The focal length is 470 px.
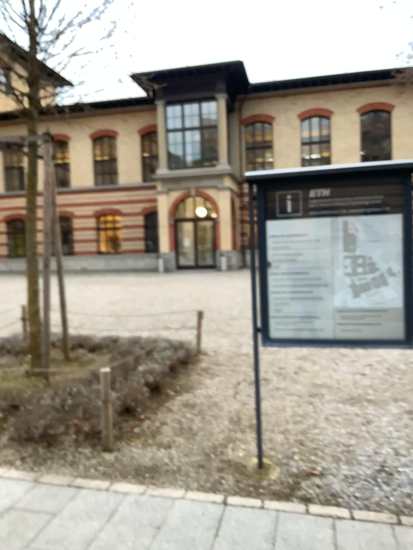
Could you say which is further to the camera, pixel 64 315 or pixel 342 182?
pixel 64 315

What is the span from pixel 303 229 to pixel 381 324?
778mm

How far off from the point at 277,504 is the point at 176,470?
75cm

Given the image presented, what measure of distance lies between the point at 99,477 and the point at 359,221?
2.35 meters

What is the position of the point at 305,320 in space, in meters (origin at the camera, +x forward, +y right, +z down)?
(3.07, 0.66, 0.34)

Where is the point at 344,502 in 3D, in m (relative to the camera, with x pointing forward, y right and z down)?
(2.71, 0.81, 1.37)

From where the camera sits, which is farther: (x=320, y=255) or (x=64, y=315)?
(x=64, y=315)

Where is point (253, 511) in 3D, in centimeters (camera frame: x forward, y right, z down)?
(260, 27, 136)

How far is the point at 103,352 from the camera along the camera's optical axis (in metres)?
4.98

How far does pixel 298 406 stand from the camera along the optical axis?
13.9ft

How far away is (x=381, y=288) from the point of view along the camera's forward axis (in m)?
2.96

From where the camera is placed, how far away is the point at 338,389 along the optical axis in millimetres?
4723

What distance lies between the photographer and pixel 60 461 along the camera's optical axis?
3.21 meters

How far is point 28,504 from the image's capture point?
8.72 feet

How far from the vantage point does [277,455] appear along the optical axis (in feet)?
10.9

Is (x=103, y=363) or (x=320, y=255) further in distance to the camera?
(x=103, y=363)

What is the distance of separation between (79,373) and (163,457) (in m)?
1.54

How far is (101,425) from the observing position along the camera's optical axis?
3658 mm

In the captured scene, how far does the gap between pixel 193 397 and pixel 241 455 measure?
3.97 ft

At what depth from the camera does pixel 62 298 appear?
4457 millimetres

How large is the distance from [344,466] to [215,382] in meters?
1.93
